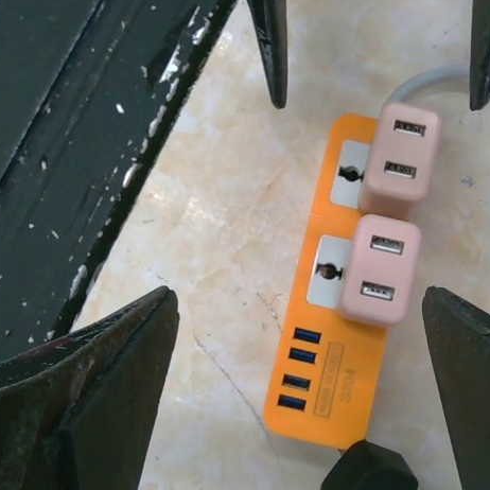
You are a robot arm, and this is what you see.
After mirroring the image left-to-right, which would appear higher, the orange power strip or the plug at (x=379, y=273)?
the plug

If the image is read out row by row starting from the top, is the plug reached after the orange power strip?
no

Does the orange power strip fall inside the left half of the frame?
no

